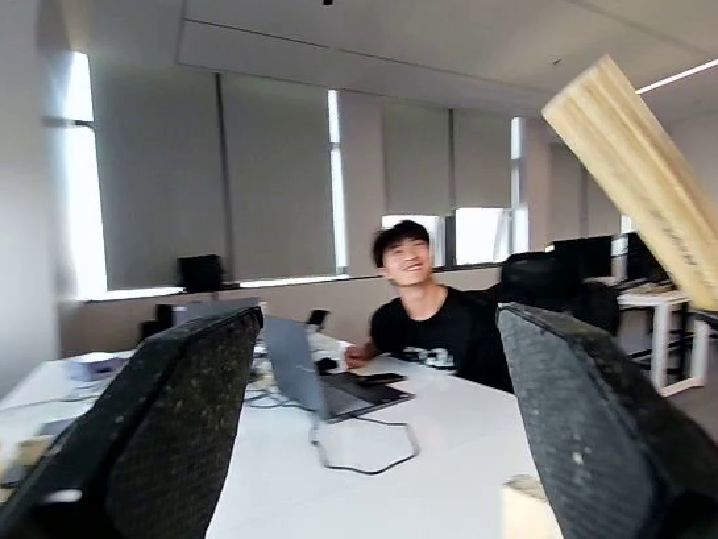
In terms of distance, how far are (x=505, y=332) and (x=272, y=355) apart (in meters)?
0.98

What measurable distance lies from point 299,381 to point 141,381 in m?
0.89

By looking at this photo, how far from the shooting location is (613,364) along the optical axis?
62mm

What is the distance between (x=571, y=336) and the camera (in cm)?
6.8

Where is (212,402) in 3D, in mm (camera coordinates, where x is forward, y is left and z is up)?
(76, 28, -25)

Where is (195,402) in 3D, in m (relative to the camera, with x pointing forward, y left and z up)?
(0.070, 0.029, -0.023)

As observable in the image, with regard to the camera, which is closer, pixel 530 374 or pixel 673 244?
pixel 530 374

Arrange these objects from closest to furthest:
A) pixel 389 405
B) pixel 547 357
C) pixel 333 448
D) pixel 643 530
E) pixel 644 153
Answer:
1. pixel 643 530
2. pixel 547 357
3. pixel 644 153
4. pixel 333 448
5. pixel 389 405

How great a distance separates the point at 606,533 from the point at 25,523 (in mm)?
76

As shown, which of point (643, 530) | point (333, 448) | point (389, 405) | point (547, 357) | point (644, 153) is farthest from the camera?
point (389, 405)

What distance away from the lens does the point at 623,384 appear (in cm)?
5.8

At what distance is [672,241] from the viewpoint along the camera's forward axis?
0.856ft

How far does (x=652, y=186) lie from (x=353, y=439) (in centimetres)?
66.5

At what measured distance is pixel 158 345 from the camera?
7.1 centimetres

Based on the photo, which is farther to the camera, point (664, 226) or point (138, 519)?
point (664, 226)

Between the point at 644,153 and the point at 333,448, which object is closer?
the point at 644,153

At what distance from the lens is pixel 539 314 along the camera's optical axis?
8.4cm

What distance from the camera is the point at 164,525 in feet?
0.20

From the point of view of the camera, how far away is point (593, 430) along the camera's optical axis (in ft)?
0.20

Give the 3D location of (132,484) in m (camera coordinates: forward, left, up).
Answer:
(0.054, 0.031, -0.029)

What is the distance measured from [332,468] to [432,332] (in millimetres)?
635

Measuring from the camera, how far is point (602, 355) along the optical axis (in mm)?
64
